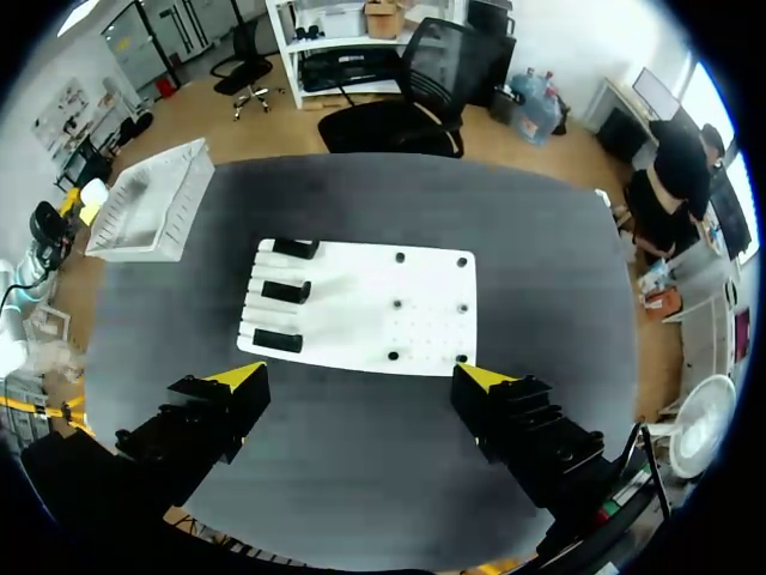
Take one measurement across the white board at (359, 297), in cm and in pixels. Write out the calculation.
Actual span ≈ 15.6 cm
Opposite edges: (355, 368), (363, 244)
Span in pixels = √((363 - 355)² + (368 - 244)²) = 124 px
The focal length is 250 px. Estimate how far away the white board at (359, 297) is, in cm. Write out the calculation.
Distance = focal length · actual span / span in pixels = 250 · 15.6 / 124 = 31.5 cm
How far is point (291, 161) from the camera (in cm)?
40.9
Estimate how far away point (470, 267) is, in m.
0.310
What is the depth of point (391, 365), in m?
0.277
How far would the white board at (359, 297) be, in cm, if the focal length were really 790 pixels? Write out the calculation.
Distance = focal length · actual span / span in pixels = 790 · 15.6 / 124 = 99.4 cm
